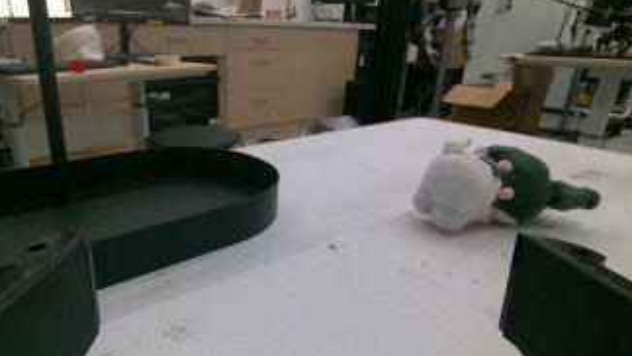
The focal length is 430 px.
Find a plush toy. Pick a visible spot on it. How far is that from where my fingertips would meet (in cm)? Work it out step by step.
Where the fingertips would meet: pixel (292, 252), depth ≈ 11.4 cm
Plush toy: pixel (490, 184), depth ≈ 29.1 cm
Forward = object depth - fingertip depth = 29.1 - 11.4 = 17.7 cm
Right of the fingertips ≈ 15.1 cm
Down from the fingertips ≈ -3.5 cm
Total distance = sqrt(forward^2 + right^2 + down^2) = sqrt(17.7^2 + 15.1^2 + (-3.5)^2) = 23.5 cm
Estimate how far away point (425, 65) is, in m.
3.487
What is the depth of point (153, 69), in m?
1.539
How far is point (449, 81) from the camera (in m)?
3.522
